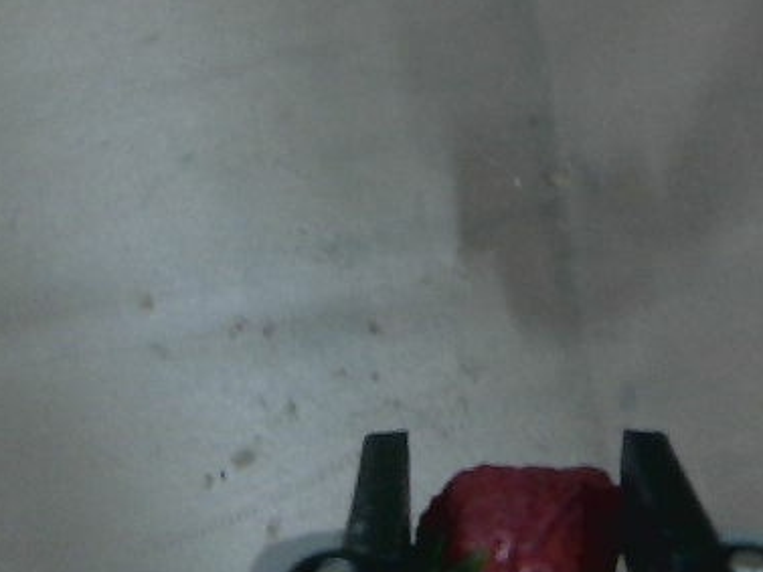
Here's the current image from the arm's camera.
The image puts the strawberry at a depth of 13.4 cm.
